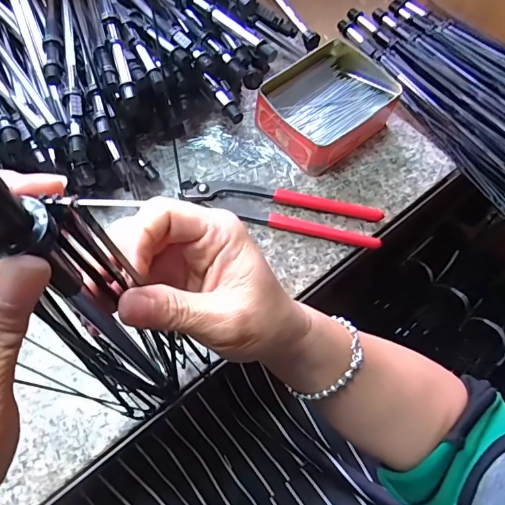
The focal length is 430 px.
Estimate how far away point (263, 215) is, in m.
0.41
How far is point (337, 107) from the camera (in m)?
0.42
